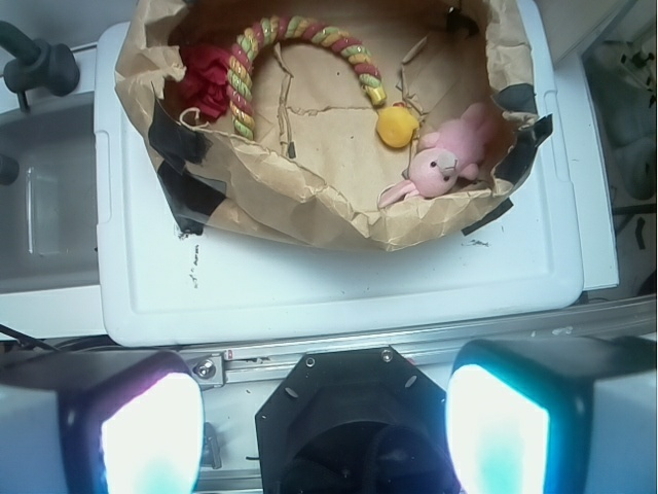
How far from the camera would you say point 354,56 is? -> About 28.2 centimetres.
need distance point 277,148 to point 183,324 -> About 17.0 centimetres.
Is point 531,330 in excess of 56 centimetres from the lens? True or false? -> False.
how far point 424,79 from point 53,74 -> About 34.8 centimetres.
depth from camera for point 183,324 -> About 28.4 centimetres.
